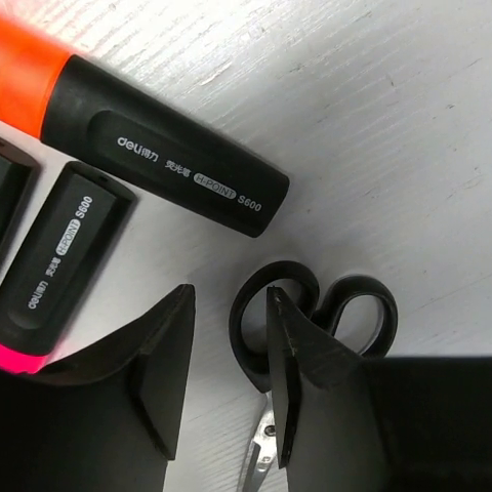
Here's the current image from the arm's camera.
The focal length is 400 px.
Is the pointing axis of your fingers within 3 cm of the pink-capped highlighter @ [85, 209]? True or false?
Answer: False
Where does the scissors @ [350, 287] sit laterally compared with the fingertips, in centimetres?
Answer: 4.5 cm to the right
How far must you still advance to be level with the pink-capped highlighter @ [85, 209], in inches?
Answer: 0.4 in
